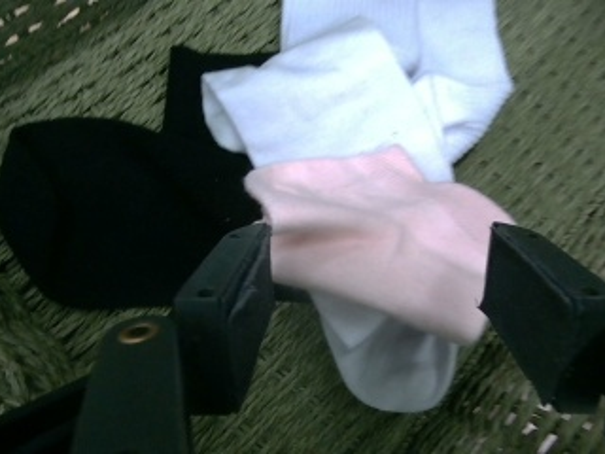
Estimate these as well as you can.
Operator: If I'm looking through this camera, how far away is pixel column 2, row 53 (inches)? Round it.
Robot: 8 in
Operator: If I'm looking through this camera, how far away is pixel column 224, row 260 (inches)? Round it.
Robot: 3 in
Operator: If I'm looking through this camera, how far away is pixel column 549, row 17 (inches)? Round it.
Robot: 9 in
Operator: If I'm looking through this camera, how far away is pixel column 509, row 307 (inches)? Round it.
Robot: 3 in
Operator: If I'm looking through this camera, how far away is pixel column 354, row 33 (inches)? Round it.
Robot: 7 in
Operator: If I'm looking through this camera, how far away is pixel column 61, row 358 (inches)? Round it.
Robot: 7 in
